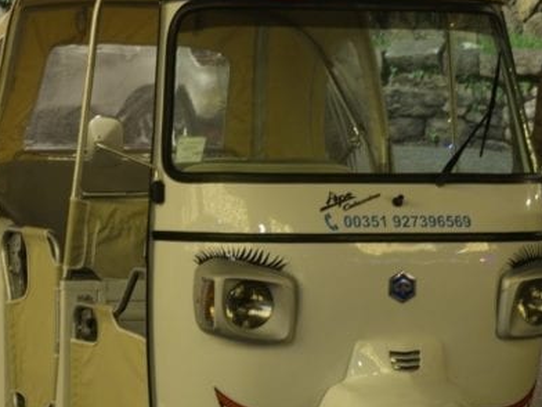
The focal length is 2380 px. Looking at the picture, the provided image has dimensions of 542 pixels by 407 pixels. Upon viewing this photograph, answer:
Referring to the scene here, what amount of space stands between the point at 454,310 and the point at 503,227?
30 centimetres

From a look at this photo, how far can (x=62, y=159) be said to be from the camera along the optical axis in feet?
27.5

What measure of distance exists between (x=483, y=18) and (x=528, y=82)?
17766 mm

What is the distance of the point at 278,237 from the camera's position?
6.79 meters

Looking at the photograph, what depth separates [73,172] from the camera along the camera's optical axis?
7961mm

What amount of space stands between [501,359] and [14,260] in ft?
5.59

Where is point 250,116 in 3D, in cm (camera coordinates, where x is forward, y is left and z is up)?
(751, 6, 27)

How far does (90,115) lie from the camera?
7.64m

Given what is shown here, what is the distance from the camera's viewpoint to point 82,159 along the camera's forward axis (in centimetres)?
747

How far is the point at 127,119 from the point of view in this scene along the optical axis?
8.02 m

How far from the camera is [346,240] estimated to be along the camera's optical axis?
22.4 ft

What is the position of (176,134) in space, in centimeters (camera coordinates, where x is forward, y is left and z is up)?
(703, 28, 20)

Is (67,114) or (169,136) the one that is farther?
(67,114)

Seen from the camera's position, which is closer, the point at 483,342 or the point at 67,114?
the point at 483,342

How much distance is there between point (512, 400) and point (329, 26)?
4.16 ft

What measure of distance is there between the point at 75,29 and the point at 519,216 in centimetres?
203

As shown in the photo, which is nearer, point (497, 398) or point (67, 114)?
point (497, 398)

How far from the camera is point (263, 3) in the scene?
7.07 m

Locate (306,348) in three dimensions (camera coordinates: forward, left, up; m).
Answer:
(6.82, -0.10, -0.41)

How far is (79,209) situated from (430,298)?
4.09ft

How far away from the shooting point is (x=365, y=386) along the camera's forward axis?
6796 mm
